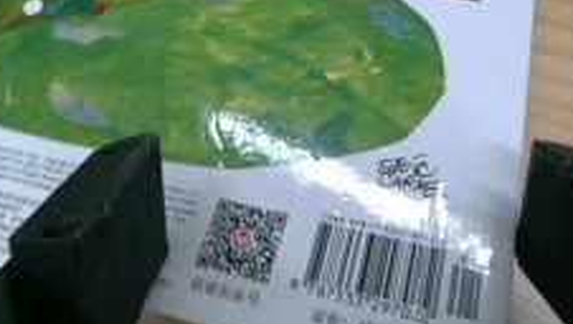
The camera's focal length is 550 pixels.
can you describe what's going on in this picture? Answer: a close view of what looks like a book cover, mostly white with a big painted green shape and some printed codes and text near the bottom. it's lying on a light wooden surface, with shiny glare across it. two black gripper jaws show at the left and right sides.
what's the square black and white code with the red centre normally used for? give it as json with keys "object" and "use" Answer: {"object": "qr code", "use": "scanning with a phone to open a link or page"}
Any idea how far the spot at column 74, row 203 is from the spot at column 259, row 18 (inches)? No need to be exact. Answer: 3 in
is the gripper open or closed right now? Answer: open, jaws spread apart
